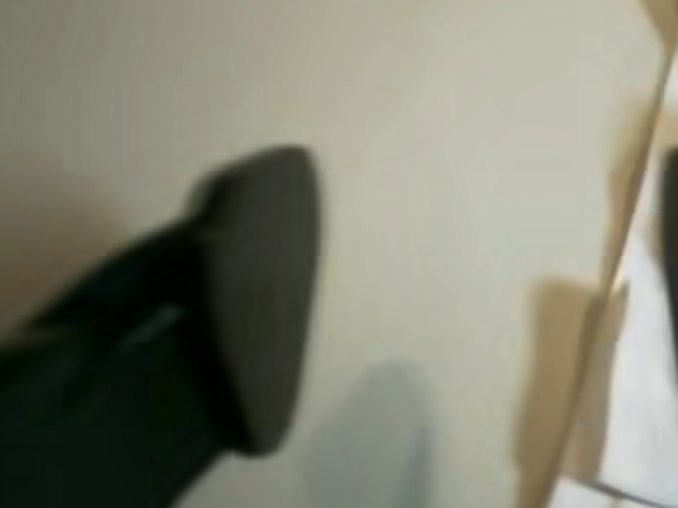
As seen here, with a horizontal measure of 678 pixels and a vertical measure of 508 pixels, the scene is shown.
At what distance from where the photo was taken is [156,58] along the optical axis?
273mm

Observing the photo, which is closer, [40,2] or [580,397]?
[580,397]

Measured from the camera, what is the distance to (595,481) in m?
0.200

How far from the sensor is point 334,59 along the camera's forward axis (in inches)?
10.18

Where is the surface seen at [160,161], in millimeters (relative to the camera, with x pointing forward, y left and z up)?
(263, 57, 31)

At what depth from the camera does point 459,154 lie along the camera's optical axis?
241 millimetres

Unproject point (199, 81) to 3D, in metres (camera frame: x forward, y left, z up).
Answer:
(0.267, 0.046, 0.060)

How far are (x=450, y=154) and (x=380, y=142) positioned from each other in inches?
0.94

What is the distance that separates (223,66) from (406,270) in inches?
3.85

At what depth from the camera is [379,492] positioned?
22.4cm

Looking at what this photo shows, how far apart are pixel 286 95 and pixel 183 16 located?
0.049 meters

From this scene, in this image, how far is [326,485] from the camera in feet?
0.751

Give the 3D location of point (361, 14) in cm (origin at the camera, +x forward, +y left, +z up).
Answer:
(26.0, -0.9, 8.5)

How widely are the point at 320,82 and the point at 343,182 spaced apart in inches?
1.49

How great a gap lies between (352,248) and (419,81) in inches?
2.46

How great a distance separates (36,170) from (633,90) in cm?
20.2

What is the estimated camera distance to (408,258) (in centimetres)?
23.7

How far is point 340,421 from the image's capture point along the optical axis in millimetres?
232

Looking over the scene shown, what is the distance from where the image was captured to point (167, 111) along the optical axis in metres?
0.267
